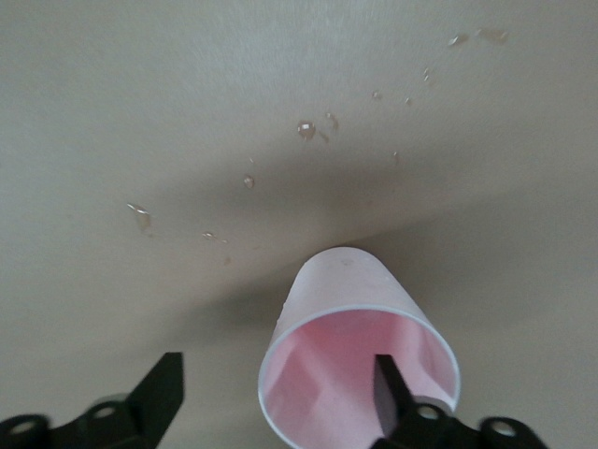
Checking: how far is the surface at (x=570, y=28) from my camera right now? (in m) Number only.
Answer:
0.169
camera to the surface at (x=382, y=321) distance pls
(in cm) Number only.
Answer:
21.5
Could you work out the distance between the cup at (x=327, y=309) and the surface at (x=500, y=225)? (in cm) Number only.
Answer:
12.8
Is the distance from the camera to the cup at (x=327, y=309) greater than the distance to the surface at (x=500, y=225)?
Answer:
no
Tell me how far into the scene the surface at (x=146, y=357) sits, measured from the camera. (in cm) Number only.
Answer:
23.2
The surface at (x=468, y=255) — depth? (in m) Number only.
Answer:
0.206
